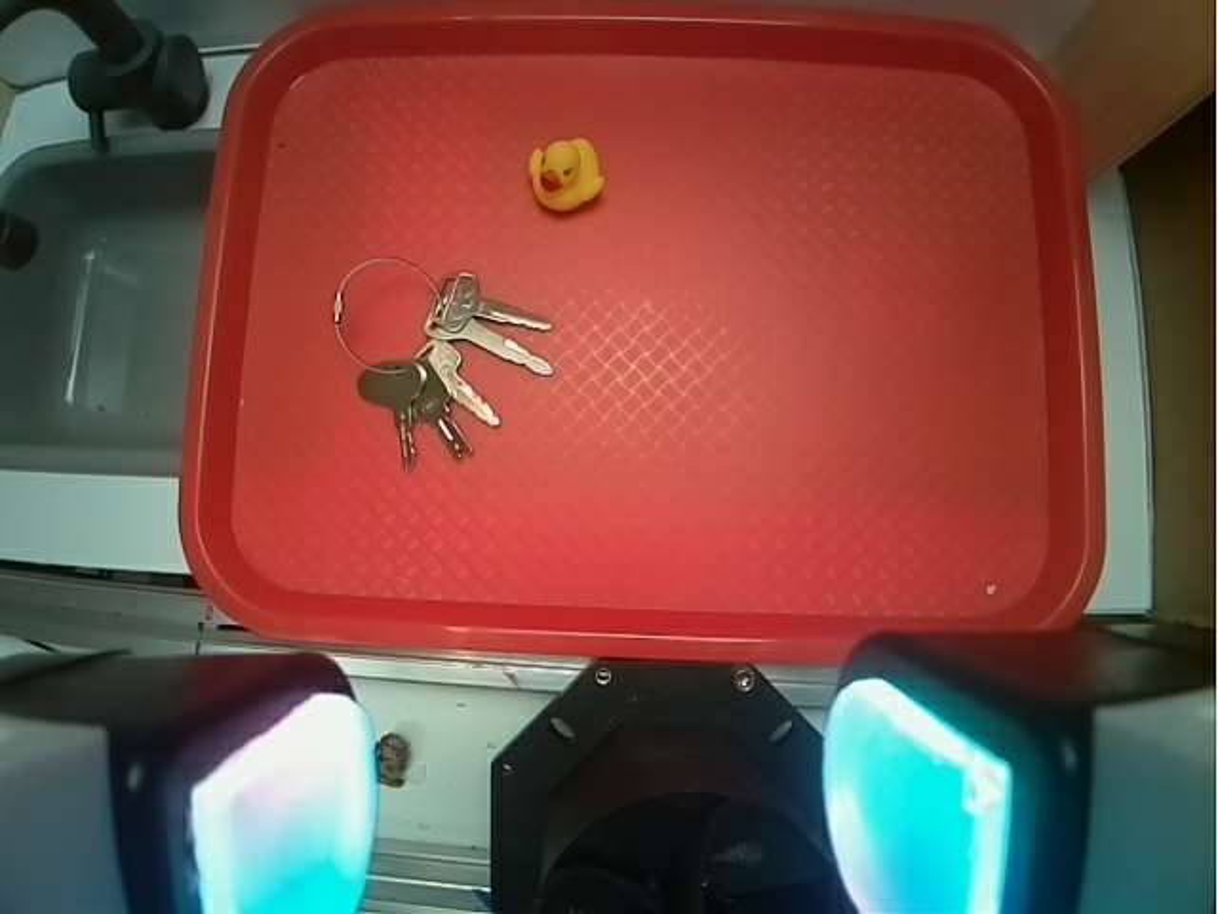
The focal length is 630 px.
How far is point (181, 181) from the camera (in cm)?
31.7
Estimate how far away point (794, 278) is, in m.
0.29
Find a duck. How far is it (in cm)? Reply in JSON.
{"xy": [564, 172], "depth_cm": 27.4}
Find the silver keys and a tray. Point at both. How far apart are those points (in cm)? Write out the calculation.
Silver keys: at (429, 362), depth ≈ 29.0 cm
Tray: at (802, 383), depth ≈ 28.5 cm
Difference in the image plane ≈ 17.1 cm
Depth difference = 29.0 - 28.5 = 0.5 cm
Distance = √(difference in the image plane² + depth difference²) = √(17.1² + 0.5²) = 17.1 cm
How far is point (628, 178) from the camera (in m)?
0.30
